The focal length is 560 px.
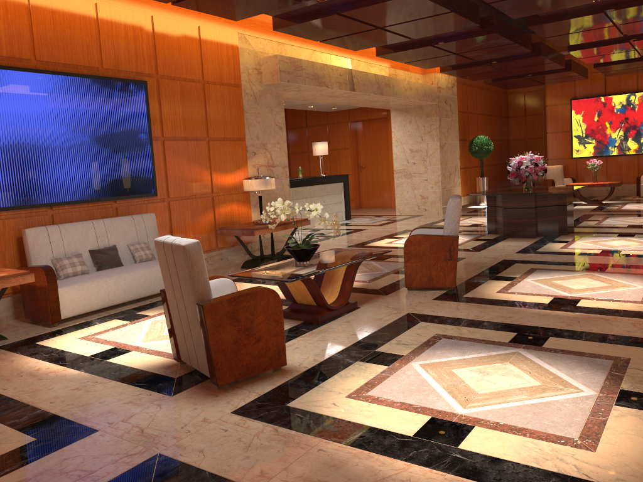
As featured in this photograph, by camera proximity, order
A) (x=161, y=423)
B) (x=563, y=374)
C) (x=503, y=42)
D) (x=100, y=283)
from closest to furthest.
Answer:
(x=161, y=423), (x=563, y=374), (x=100, y=283), (x=503, y=42)

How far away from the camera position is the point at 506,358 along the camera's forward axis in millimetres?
3743

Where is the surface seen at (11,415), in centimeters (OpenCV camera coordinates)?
(-186, 118, 335)

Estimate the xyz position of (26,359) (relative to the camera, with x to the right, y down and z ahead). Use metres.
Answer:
(-2.34, 1.11, 4.41)

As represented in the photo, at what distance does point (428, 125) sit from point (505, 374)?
1106 cm

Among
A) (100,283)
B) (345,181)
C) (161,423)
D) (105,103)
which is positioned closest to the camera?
(161,423)

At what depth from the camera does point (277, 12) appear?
7175 mm

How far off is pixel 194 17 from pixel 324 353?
5554mm

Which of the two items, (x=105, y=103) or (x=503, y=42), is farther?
(x=503, y=42)

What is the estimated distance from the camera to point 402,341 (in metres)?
4.25

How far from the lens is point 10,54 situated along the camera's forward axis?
5695 millimetres

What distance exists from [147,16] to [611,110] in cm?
1349

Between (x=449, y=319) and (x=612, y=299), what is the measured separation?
1576 mm

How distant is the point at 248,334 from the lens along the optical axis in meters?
3.58

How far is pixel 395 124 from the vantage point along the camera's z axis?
14434 millimetres

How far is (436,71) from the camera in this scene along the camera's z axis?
44.7 ft

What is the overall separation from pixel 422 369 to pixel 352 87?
768cm

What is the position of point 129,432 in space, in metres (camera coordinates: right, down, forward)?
(-1.04, 1.16, 3.02)

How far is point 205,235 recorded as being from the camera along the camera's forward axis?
25.8 ft

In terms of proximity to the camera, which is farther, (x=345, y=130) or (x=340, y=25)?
(x=345, y=130)

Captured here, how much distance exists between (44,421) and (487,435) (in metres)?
2.47

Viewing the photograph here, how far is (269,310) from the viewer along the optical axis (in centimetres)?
366

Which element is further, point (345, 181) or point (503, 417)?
point (345, 181)
